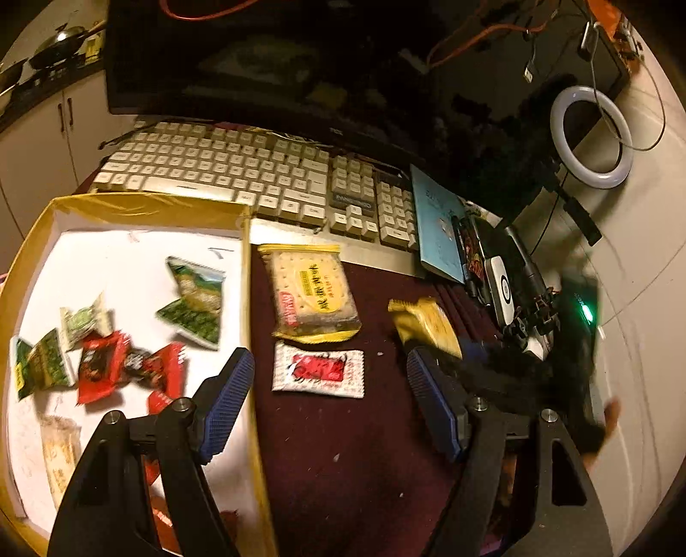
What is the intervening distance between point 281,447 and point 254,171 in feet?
0.873

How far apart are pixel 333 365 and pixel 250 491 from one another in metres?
0.114

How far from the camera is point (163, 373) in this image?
140mm

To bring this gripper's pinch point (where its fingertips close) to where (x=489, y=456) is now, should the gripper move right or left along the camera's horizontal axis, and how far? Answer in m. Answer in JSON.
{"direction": "right", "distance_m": 0.042}

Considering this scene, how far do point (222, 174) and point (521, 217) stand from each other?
0.458 meters

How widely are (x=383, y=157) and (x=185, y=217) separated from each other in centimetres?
27.6

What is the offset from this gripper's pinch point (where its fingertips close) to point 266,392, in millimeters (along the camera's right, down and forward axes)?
(-45, 45, 44)

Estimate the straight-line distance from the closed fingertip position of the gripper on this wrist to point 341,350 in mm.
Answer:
89

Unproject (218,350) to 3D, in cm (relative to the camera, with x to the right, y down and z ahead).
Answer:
(-8.1, 5.1, 17.8)

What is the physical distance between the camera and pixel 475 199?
1.275 feet

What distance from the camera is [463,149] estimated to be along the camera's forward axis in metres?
0.321

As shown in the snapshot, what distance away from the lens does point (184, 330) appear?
0.160 metres

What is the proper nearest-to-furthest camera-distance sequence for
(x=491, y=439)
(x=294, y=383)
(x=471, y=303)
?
(x=491, y=439) < (x=294, y=383) < (x=471, y=303)

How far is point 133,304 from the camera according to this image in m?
0.171

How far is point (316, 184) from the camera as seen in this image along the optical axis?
0.289 m

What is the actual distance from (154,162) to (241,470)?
1.008 feet

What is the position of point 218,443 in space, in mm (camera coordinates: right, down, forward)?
(-35, 52, 67)

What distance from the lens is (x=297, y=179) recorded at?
282 mm

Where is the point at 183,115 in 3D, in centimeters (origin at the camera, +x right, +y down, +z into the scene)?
(-20.0, -22.7, 27.1)

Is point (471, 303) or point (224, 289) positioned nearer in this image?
point (224, 289)

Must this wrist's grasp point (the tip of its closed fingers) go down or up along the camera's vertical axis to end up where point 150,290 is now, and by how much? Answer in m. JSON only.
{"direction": "up", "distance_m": 0.027}

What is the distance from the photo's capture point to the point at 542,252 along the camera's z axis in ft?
1.070

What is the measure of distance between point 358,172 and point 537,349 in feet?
1.136

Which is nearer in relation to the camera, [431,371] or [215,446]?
[215,446]

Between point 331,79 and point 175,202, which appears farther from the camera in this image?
point 331,79

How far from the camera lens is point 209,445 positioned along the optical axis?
0.061m

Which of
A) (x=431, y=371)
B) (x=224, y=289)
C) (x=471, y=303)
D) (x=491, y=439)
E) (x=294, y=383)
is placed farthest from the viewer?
(x=471, y=303)
